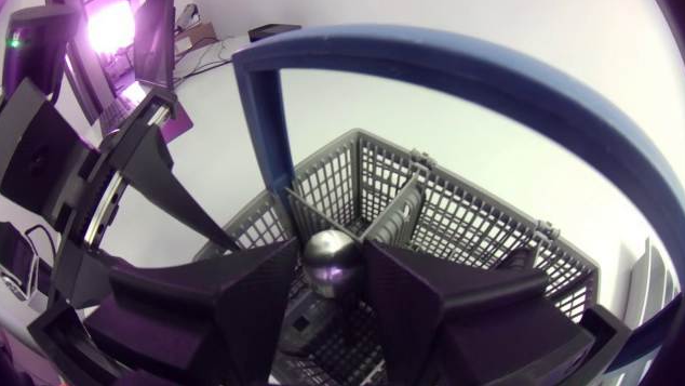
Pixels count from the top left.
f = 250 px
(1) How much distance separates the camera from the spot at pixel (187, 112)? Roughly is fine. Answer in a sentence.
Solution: The spot at pixel (187, 112) has a depth from the camera of 0.48 meters.
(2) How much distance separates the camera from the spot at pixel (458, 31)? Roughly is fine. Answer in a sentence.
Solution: The spot at pixel (458, 31) has a depth from the camera of 0.43 meters.
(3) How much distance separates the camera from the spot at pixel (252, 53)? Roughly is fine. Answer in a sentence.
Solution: The spot at pixel (252, 53) has a depth from the camera of 0.07 meters.
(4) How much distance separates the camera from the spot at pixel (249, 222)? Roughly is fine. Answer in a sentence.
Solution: The spot at pixel (249, 222) has a depth from the camera of 0.14 meters.
